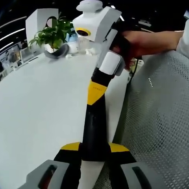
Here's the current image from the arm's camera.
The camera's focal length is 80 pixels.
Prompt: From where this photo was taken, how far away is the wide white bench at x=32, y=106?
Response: About 18 cm

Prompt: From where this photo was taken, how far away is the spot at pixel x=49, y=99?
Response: About 20 cm

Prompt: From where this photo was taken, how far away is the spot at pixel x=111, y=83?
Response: About 24 cm

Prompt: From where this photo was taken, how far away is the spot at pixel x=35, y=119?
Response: About 15 cm

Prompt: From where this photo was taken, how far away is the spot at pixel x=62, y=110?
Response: About 17 cm

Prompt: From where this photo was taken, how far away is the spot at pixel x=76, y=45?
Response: About 50 cm

